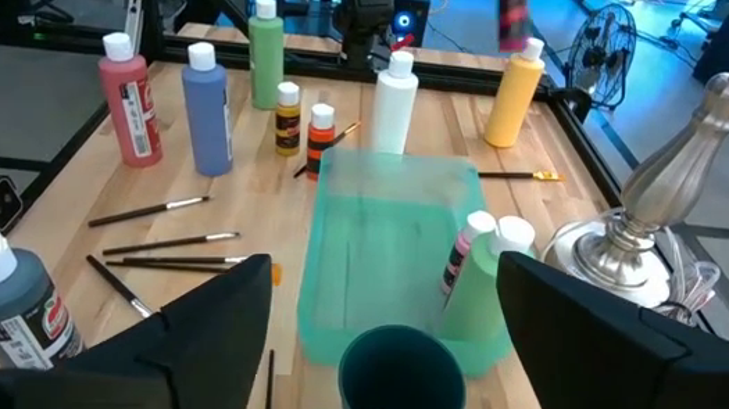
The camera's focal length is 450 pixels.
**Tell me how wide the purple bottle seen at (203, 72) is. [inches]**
around 1.7 inches

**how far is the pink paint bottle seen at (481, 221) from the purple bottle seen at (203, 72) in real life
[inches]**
around 13.1 inches

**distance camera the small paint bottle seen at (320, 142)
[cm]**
around 55.4 centimetres

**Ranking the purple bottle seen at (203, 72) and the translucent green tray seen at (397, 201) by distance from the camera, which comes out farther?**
the translucent green tray

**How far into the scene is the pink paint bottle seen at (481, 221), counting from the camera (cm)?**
around 41.5 centimetres

